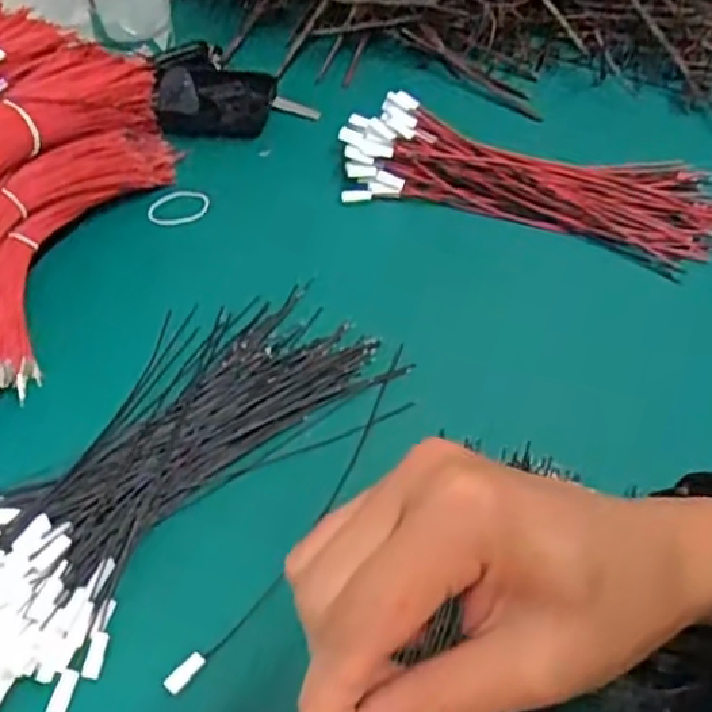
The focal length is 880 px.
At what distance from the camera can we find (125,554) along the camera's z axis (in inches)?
16.73

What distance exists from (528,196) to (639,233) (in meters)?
0.07

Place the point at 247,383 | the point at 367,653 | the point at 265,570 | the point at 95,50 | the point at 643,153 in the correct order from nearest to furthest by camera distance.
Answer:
the point at 367,653 < the point at 265,570 < the point at 247,383 < the point at 95,50 < the point at 643,153

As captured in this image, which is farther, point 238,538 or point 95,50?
point 95,50

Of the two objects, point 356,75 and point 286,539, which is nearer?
point 286,539

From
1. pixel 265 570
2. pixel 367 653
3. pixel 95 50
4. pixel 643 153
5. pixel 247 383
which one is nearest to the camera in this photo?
pixel 367 653

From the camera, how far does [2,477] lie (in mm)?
471

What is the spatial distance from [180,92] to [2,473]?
30.4 cm

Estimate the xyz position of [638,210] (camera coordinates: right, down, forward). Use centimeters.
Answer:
(18.3, -9.5, 57.9)

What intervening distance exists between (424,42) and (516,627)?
0.55 m

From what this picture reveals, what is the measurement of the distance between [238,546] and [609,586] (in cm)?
23.3

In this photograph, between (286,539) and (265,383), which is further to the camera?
(265,383)

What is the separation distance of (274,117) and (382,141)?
0.323ft

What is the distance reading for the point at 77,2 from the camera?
639 millimetres

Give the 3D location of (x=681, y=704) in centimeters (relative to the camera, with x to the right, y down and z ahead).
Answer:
(10.7, 11.5, 29.8)

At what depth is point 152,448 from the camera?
45.8 cm

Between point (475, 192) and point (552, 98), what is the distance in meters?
0.15

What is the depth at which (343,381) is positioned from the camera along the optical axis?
495 mm

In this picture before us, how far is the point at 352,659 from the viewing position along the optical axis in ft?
0.74

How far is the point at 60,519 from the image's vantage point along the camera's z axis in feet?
1.39

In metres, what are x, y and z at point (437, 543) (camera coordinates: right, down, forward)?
(0.021, 0.048, 0.230)

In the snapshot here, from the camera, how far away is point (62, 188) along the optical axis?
0.54 metres

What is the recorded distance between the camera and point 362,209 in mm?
594
